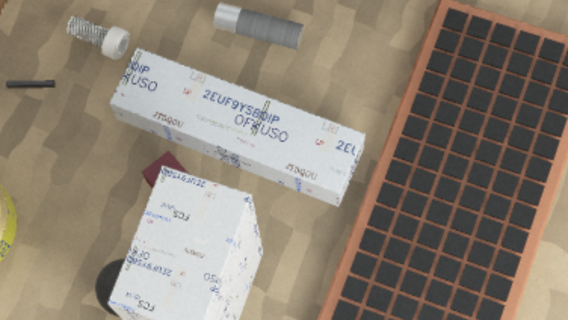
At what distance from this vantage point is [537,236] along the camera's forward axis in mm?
795

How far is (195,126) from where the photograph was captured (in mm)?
807

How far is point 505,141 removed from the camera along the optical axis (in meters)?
0.819

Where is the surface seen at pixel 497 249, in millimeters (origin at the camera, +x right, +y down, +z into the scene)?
(154, 65, 792)

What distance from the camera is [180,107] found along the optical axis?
2.665 feet

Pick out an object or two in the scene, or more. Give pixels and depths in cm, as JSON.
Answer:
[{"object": "bolt", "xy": [100, 36], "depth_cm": 85.2}, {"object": "keyboard", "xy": [441, 248], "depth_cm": 79.4}]

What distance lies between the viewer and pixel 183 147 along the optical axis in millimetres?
840

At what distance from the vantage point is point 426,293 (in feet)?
2.560

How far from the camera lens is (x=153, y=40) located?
870 mm

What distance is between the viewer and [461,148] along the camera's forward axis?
0.815 meters
